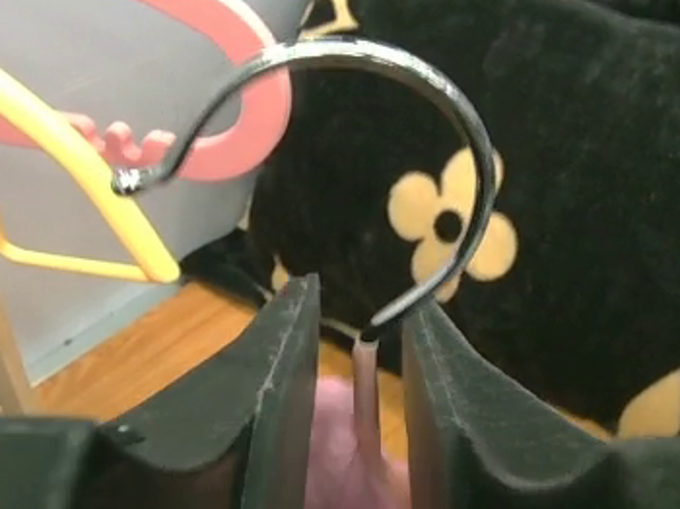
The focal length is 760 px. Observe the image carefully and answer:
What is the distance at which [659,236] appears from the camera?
473 millimetres

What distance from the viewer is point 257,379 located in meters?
0.10

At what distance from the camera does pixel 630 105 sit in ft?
1.63

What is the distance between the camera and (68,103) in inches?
24.41

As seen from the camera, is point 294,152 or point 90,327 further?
point 90,327

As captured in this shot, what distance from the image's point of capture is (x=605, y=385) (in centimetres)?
52.0

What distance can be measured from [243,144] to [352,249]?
0.35 meters

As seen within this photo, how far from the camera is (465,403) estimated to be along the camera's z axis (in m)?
0.09

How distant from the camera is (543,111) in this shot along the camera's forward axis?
52.0 cm

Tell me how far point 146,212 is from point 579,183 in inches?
16.88

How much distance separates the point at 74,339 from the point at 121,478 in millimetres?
742

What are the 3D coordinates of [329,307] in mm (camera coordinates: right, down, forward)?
(-9, 47, 691)

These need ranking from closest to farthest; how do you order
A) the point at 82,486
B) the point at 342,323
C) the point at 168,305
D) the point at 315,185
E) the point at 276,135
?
1. the point at 82,486
2. the point at 276,135
3. the point at 315,185
4. the point at 342,323
5. the point at 168,305

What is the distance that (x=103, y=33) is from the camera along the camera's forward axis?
2.012 ft

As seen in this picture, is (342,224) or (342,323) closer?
(342,224)

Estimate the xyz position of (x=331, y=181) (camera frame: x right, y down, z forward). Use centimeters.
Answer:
(-0.7, -6.0, 61.6)

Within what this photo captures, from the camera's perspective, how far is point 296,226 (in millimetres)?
658

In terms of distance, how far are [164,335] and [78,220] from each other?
0.14 metres

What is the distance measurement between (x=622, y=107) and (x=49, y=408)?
52.7 centimetres

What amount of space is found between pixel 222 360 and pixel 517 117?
0.46m

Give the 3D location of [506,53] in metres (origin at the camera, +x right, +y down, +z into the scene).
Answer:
(0.122, -0.147, 0.545)

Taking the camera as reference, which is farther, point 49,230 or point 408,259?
point 49,230

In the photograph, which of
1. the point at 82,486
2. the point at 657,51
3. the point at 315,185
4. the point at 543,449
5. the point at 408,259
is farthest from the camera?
the point at 315,185
